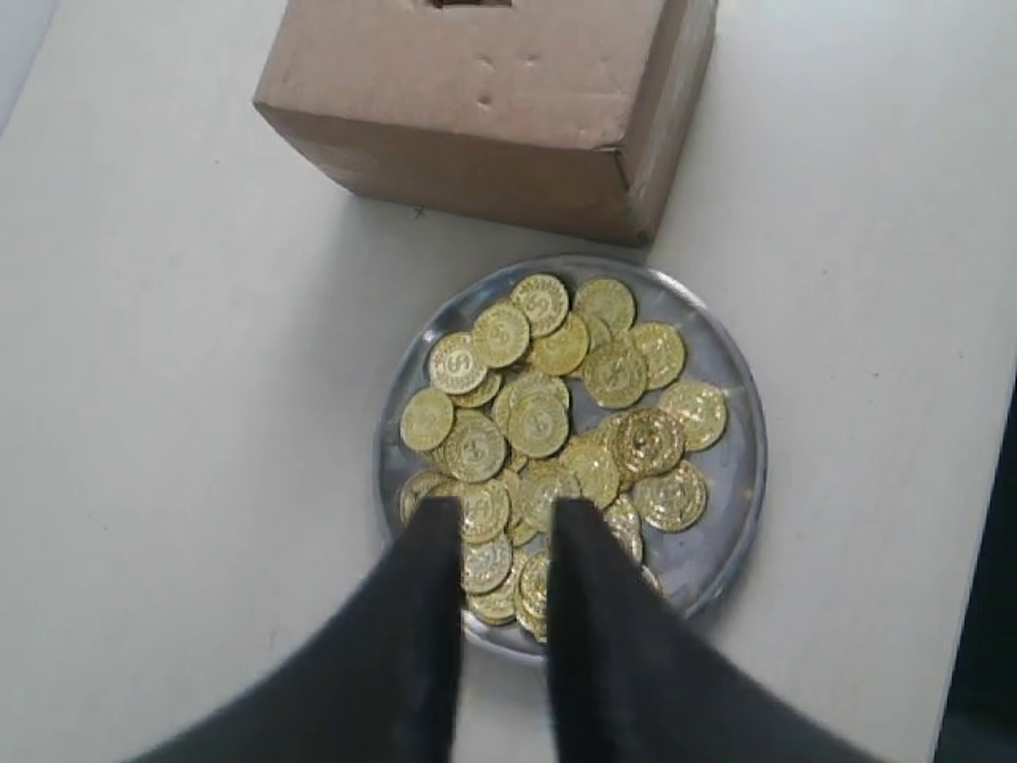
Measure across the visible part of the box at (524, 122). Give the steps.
Real size ≈ 21.2 cm
Opposite edges: (269, 122), (688, 122)
Apparent size = 688 − 269 = 419 px
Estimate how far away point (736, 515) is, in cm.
36.3
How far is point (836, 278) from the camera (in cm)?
38.0
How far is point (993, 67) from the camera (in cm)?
38.0
